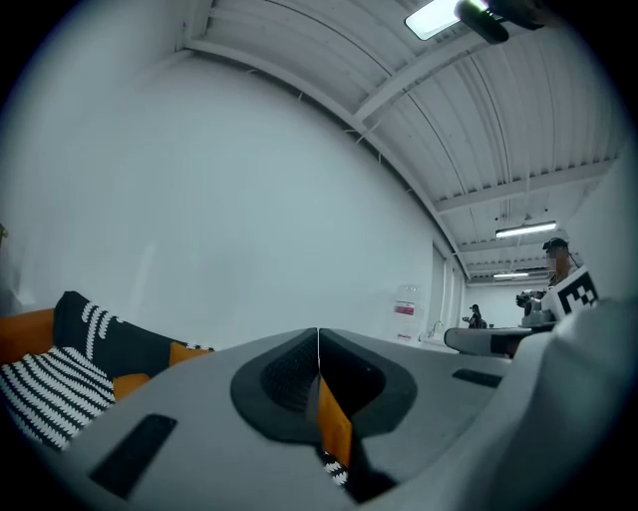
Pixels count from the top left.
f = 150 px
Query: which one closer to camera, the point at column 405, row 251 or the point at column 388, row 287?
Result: the point at column 388, row 287
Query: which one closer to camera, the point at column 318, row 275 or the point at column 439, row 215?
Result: the point at column 318, row 275
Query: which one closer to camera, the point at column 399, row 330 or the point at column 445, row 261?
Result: the point at column 399, row 330
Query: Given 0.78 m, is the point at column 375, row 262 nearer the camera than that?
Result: nope
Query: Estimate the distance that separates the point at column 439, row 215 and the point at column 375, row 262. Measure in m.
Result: 2.05 m
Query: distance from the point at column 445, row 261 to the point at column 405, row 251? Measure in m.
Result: 3.36 m
